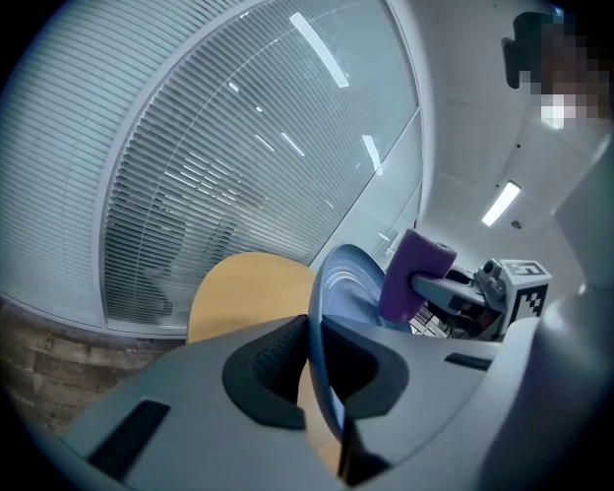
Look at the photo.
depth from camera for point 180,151 13 inches.
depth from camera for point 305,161 24 inches.
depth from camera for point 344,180 32 inches.
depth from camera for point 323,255 43 inches.
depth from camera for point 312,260 42 inches.
